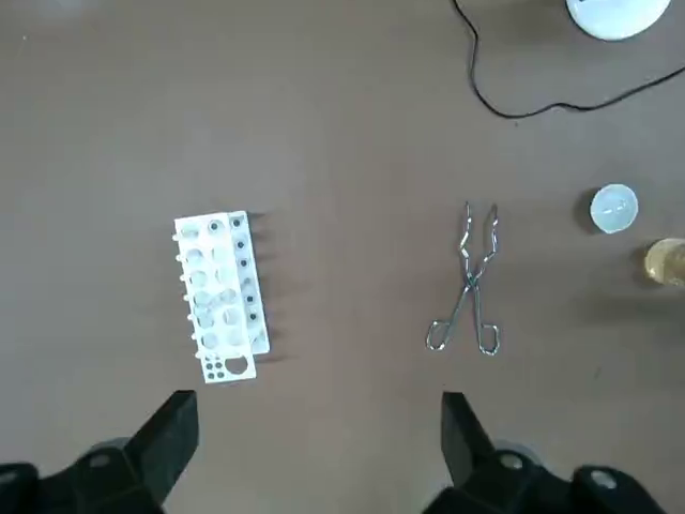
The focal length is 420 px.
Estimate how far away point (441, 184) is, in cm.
60.3
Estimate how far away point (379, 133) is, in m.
0.594
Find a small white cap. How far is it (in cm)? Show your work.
Location: (614, 208)
Edges: (596, 225), (632, 190)
Apparent span = sqrt((632 - 596)**2 + (225 - 190)**2) = 50 px
Real span ~ 6.8 cm
Depth = focal length * real span / apparent span = 420 * 6.8 / 50 = 57.1 cm
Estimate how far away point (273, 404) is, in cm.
66.4
